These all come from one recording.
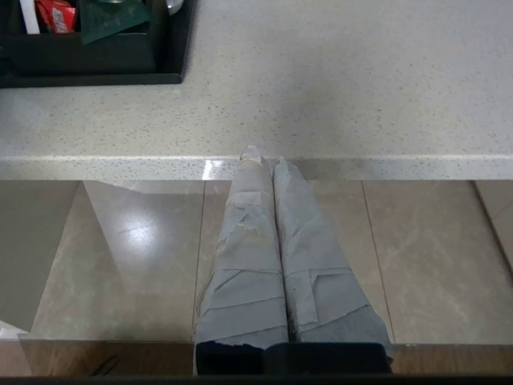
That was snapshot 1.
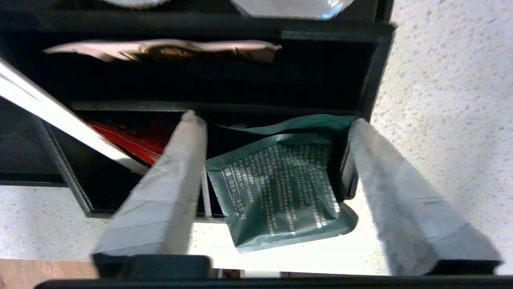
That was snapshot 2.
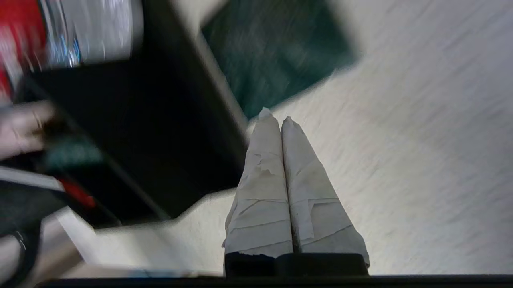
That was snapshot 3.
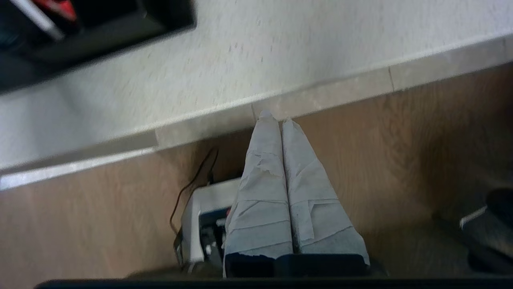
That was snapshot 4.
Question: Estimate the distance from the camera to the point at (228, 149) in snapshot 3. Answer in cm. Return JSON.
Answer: {"value_cm": 20.4}

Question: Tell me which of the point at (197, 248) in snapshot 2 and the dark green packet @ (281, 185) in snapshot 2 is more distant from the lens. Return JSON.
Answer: {"value": "point at (197, 248) in snapshot 2"}

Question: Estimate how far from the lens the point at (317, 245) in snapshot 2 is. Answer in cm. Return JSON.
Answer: {"value_cm": 24.4}

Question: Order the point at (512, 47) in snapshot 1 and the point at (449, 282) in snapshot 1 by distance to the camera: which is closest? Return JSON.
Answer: {"value": "point at (512, 47) in snapshot 1"}

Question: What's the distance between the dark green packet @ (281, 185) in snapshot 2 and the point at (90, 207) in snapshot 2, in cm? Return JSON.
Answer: {"value_cm": 12.0}

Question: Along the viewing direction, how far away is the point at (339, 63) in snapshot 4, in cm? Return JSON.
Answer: {"value_cm": 29.9}

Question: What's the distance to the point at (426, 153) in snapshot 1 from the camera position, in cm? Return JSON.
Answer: {"value_cm": 34.8}

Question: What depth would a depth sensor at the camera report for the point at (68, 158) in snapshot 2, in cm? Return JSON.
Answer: {"value_cm": 14.1}

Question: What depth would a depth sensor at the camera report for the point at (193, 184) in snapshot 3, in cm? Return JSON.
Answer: {"value_cm": 18.8}

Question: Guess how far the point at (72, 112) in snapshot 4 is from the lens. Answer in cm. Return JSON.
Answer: {"value_cm": 35.5}

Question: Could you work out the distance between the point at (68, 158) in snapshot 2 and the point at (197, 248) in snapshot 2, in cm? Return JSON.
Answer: {"value_cm": 15.6}

